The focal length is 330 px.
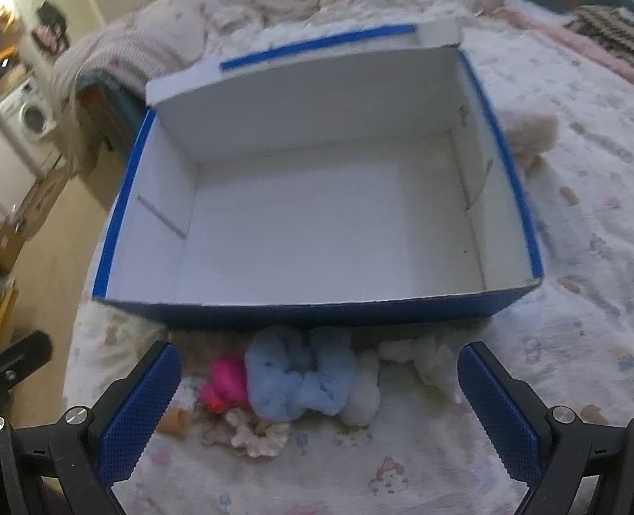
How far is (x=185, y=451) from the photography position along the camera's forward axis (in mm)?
243

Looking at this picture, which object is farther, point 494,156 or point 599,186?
point 599,186

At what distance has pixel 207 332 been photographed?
31.8cm

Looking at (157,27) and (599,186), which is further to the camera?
(157,27)

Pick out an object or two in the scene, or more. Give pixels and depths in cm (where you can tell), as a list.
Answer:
- bed (622, 309)
- blue box wall (514, 179): 19.2 cm

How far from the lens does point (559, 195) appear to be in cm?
30.5

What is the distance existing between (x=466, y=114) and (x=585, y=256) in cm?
19.1

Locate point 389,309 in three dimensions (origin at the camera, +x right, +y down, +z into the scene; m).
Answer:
(0.046, 0.033, 0.205)

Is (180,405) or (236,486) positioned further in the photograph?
(180,405)

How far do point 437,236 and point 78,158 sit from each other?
2.669 feet

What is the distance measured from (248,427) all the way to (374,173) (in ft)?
0.918

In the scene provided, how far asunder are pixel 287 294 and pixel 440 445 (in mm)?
196

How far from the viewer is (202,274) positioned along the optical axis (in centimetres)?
35.4

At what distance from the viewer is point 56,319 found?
107.0cm

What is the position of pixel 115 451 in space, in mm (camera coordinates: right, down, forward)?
(-50, 49, 61)

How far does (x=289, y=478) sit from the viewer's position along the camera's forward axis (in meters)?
0.220

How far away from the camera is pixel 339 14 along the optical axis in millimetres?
816

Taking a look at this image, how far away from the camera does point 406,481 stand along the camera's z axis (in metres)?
0.201
